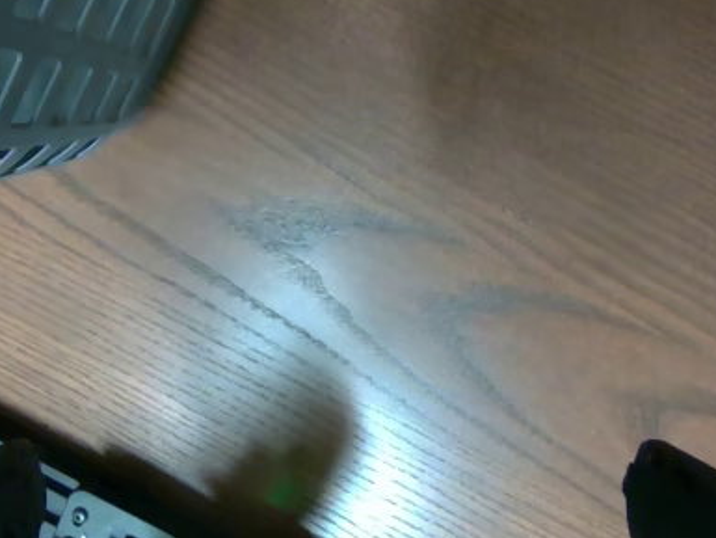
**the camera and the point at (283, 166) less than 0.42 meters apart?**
yep

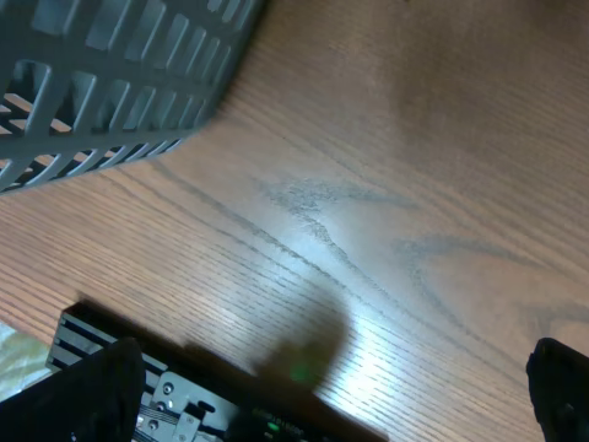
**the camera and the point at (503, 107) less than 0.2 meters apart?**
nope

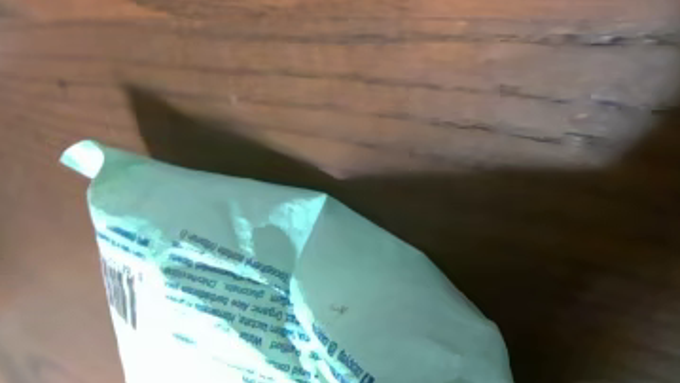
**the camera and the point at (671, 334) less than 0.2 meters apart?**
yep

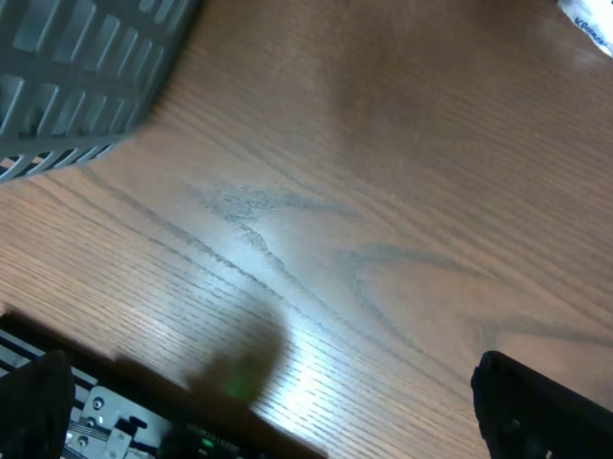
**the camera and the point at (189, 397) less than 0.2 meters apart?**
nope

